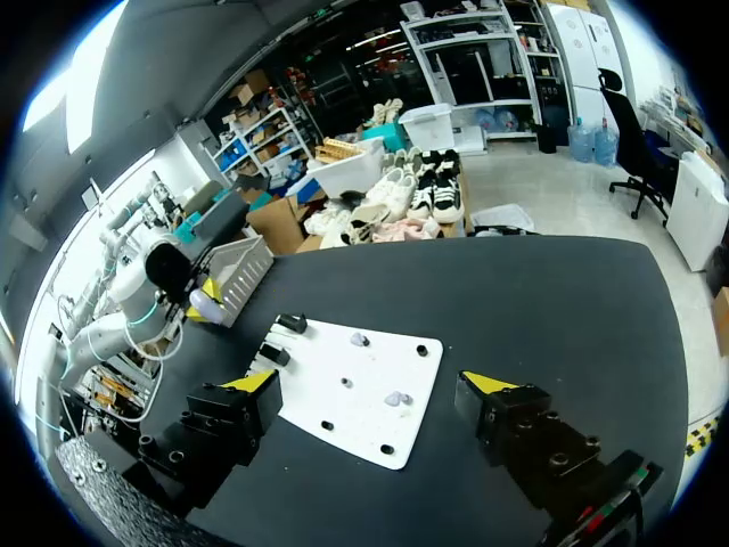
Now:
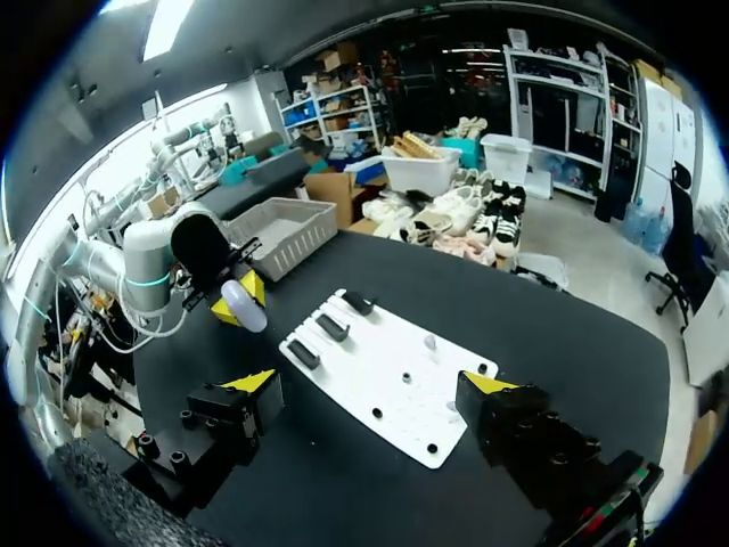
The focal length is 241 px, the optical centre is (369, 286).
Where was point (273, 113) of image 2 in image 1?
[207, 162]
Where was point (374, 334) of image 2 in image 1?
[312, 348]
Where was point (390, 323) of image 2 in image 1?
[324, 332]
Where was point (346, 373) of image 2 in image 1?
[295, 394]
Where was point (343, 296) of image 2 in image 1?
[279, 321]
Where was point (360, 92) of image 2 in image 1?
[280, 115]
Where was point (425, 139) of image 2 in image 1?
[348, 139]
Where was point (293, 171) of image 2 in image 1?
[234, 214]
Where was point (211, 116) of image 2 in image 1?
[143, 189]
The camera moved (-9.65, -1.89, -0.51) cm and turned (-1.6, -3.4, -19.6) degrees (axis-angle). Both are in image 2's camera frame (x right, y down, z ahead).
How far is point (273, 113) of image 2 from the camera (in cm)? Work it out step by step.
In image 1: (207, 162)
Lens distortion: too large to triangulate
Depth by eye ≈ 367.7 cm
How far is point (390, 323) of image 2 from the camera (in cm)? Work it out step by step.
In image 1: (324, 332)
Lens distortion: small
With the camera's turn undone = (324, 332) rotated by (1.6, 3.4, 19.6) degrees = (327, 310)
Disparity in x = 327 - 390 = -63 px
Pixels from centre = 327 - 369 = -42 px
Depth = (focal length · move right - pixels from centre · move ahead) / disparity = (241 · (-9.65) - (-42) · (-0.51)) / (-63) = (-2325.65 - 21.42) / (-63) = -2347.07 / (-63) = 37.3 cm
